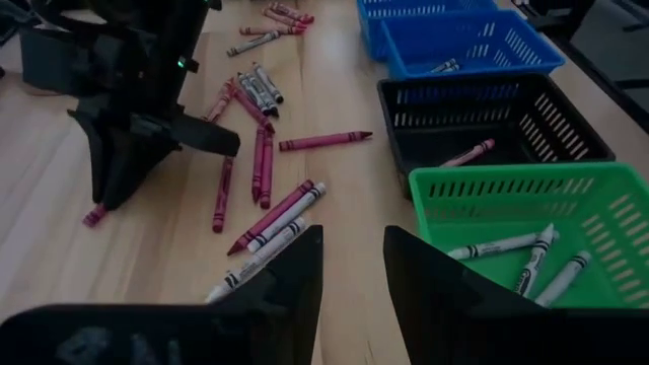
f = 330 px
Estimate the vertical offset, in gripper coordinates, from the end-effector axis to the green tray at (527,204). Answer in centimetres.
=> 4.3cm down
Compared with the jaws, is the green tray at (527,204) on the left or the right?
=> right
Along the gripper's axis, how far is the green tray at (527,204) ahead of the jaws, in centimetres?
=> 13.3cm
